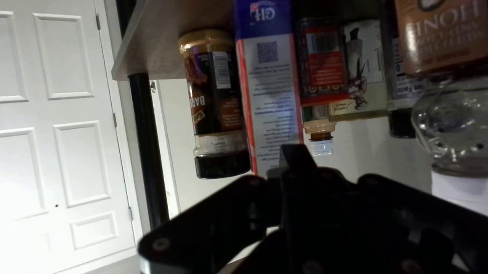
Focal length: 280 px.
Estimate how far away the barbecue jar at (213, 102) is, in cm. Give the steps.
True size ≈ 13.7 cm
Opposite edges: (204, 28), (224, 177)
Size in pixels = √((224 − 204)² + (177 − 28)²) = 150 px
Distance from the camera = focal length × true size ÷ size in pixels = 280 × 13.7 ÷ 150 = 25.6 cm
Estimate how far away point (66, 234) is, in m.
1.991
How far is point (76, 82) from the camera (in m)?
2.039
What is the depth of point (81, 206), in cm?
204.6
